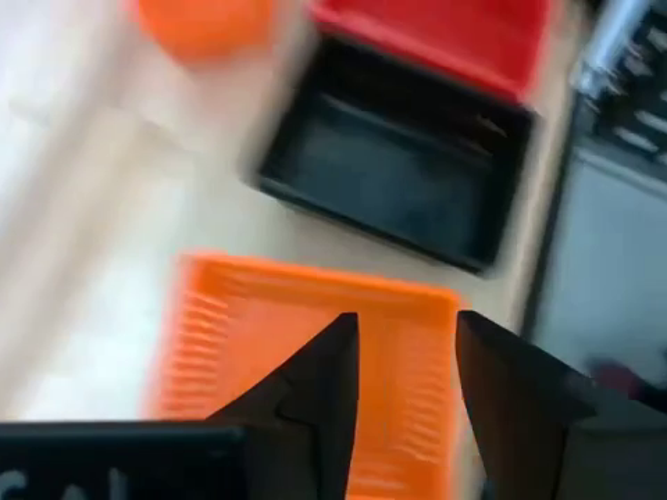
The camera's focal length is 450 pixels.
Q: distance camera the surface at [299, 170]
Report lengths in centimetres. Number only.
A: 33.8
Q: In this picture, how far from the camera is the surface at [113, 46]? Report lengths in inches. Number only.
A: 15.3
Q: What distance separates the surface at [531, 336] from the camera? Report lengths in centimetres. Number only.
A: 35.0
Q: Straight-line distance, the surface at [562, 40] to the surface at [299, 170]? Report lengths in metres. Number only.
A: 0.304
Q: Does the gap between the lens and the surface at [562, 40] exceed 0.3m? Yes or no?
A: yes
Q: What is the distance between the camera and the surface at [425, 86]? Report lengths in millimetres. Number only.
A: 294
